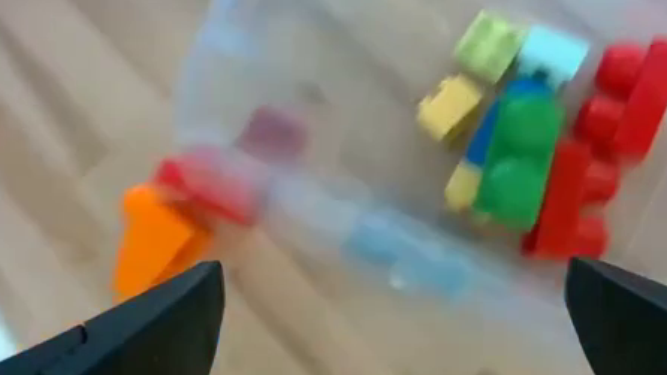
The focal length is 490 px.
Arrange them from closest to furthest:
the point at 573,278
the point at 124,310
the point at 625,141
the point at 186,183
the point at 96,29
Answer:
1. the point at 124,310
2. the point at 573,278
3. the point at 625,141
4. the point at 186,183
5. the point at 96,29

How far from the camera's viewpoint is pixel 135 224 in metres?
0.313

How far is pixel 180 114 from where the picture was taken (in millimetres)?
348

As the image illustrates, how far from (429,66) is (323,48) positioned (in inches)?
2.81

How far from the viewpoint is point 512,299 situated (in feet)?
0.918

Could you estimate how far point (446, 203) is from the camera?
11.61 inches

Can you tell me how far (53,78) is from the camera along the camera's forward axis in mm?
379

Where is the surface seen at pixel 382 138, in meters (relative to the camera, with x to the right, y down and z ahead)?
(0.031, -0.031, 0.310)

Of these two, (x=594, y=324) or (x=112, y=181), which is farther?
(x=112, y=181)

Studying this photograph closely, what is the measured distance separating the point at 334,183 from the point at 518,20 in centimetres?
15.2

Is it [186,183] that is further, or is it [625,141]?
[186,183]

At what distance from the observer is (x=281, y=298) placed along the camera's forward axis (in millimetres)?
316

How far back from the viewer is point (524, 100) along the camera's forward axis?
0.825 ft

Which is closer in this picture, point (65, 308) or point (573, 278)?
point (573, 278)

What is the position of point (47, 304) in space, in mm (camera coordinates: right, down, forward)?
(-207, 85, 359)

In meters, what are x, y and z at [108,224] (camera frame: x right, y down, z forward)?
(-0.159, 0.027, 0.353)

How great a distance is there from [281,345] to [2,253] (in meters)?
0.229

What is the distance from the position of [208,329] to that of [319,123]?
0.775ft

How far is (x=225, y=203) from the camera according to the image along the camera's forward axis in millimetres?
304

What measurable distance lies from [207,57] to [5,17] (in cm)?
17.9

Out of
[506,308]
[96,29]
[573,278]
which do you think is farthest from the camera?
[96,29]

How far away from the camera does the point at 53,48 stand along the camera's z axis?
0.381 meters

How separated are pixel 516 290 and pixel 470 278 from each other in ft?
0.090
